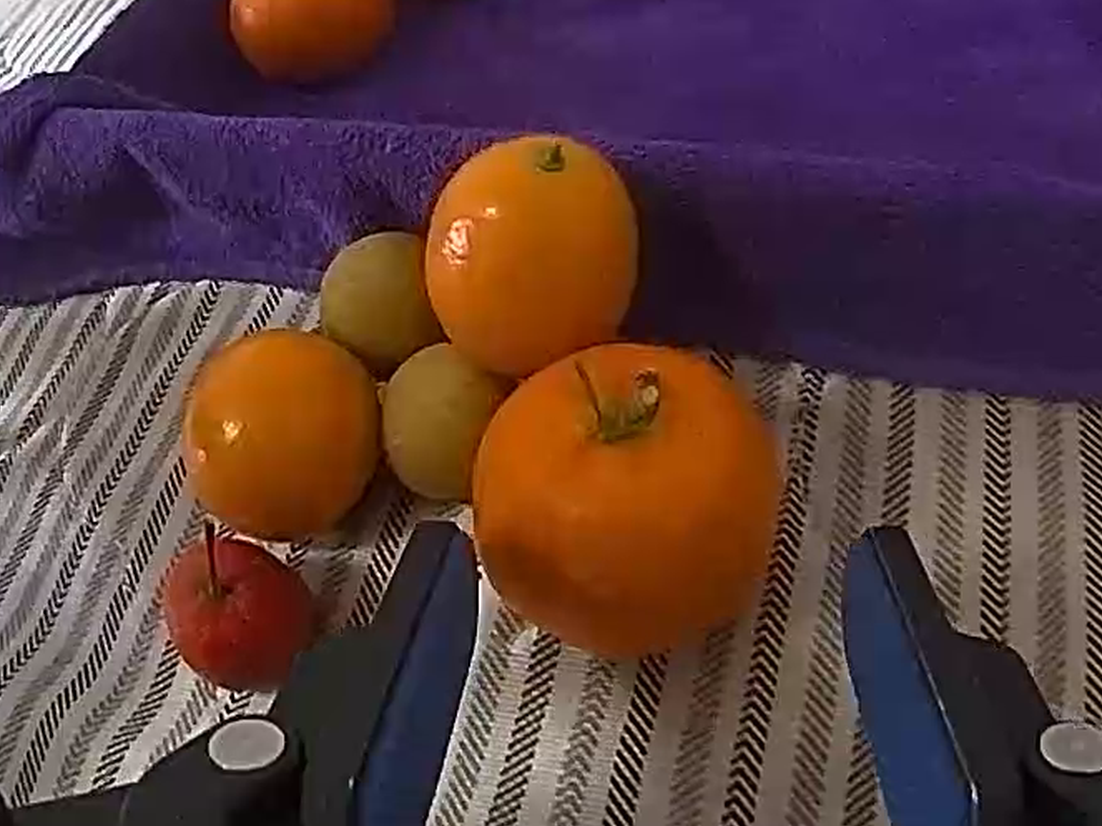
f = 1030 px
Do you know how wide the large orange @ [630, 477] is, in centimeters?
3.9

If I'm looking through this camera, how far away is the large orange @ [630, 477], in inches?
4.8

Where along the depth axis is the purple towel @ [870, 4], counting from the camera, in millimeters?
228

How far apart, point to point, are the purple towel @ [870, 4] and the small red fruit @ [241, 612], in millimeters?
183

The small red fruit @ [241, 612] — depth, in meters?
0.135

